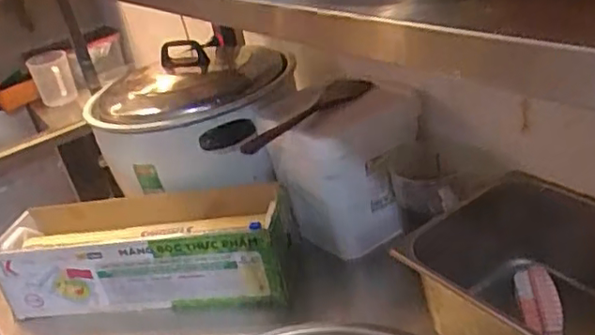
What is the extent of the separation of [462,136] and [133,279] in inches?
23.72

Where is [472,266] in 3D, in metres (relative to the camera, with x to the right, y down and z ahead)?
(0.280, 0.157, 0.974)

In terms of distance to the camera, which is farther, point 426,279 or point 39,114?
point 39,114

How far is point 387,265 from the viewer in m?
1.10

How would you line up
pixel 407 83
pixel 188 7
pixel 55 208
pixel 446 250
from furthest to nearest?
pixel 55 208 → pixel 407 83 → pixel 446 250 → pixel 188 7

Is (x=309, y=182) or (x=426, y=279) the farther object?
(x=309, y=182)

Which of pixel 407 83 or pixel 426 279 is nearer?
pixel 426 279

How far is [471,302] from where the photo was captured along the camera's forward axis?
29.73 inches

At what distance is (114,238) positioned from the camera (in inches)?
39.80

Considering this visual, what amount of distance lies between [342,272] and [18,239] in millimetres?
591

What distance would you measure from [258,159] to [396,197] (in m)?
0.25

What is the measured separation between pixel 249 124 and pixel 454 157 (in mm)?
371

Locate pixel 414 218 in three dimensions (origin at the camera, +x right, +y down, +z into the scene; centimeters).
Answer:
(19.1, 8.3, 99.5)

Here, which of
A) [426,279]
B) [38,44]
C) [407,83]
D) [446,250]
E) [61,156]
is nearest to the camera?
[426,279]

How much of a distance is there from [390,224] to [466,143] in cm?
19.3

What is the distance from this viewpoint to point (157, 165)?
45.40 inches

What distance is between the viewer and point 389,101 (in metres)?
1.07

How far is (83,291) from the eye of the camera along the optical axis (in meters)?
1.04

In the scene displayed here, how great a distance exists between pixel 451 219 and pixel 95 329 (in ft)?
2.08

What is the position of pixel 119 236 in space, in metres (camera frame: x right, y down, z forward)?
(-0.302, 0.116, 1.036)

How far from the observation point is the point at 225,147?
3.560 ft

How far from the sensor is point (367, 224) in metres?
1.07

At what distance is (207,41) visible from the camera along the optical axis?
1537mm
